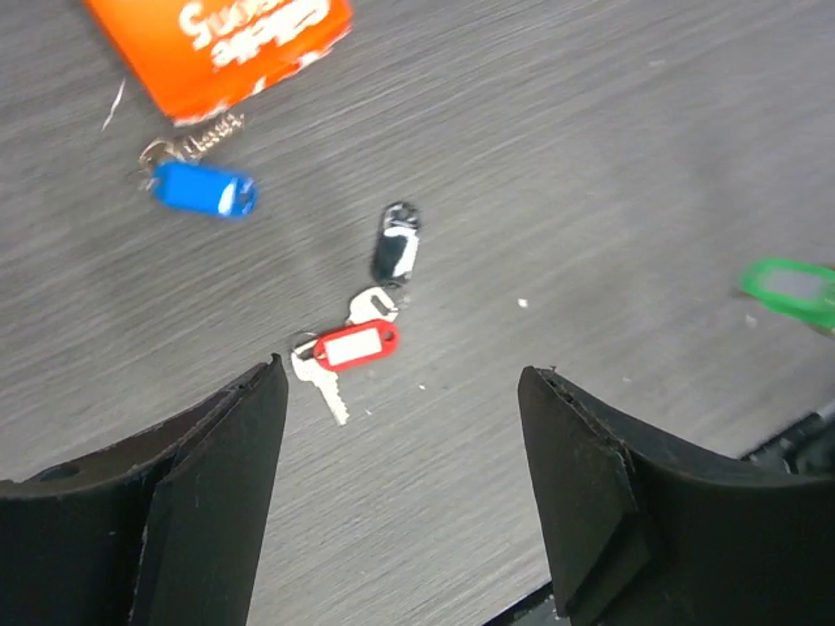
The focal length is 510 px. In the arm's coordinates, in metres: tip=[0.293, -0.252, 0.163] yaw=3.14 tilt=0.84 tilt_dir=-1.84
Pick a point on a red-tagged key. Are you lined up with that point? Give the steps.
Red-tagged key: at (358, 344)
Where the gripper would land, going straight down: (338, 330)
Gap right in the image ~ 0.011 m
Gap up in the image ~ -0.008 m
Image right, in the arm's axes = (cos(yaw), sin(yaw)) = (cos(3.14), sin(3.14)) = (-1.000, 0.002)
Image up, in the arm's axes = (-sin(yaw), cos(yaw)) = (-0.002, -1.000)
Move = gap right * image right + gap up * image up = 0.011 * (-1.000, 0.002) + (-0.008) * (-0.002, -1.000) = (-0.011, 0.008) m
Target = tip + move = (0.293, -0.252) + (-0.011, 0.008) = (0.282, -0.244) m
Distance to move = sqrt((-0.011)**2 + 0.008**2) = 0.014 m
Lined up (within 0.02 m)? 0.014 < 0.02, so yes
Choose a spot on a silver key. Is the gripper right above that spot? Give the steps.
Silver key: at (308, 371)
Where the gripper would land, going straight down: (338, 330)
Gap right in the image ~ -0.016 m
Gap up in the image ~ -0.022 m
Image right, in the arm's axes = (cos(yaw), sin(yaw)) = (cos(3.14), sin(3.14)) = (-1.000, 0.002)
Image up, in the arm's axes = (-sin(yaw), cos(yaw)) = (-0.002, -1.000)
Move = gap right * image right + gap up * image up = -0.016 * (-1.000, 0.002) + (-0.022) * (-0.002, -1.000) = (0.016, 0.022) m
Target = tip + move = (0.293, -0.252) + (0.016, 0.022) = (0.309, -0.230) m
Distance to move = sqrt(0.016**2 + 0.022**2) = 0.027 m
Lined up (within 0.02 m)? 0.027 >= 0.02, so no
